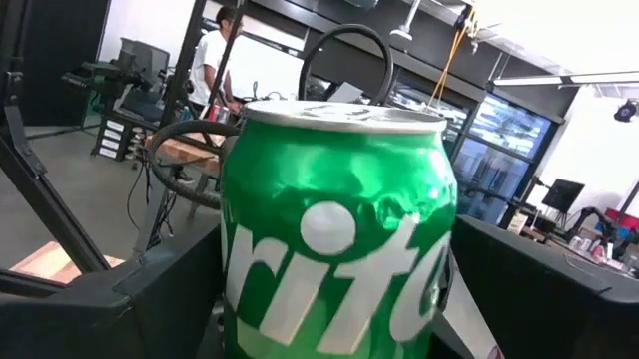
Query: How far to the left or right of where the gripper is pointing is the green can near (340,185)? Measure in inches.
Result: 0.2 to the left
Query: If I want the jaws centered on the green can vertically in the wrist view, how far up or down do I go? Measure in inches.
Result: 1.2 up
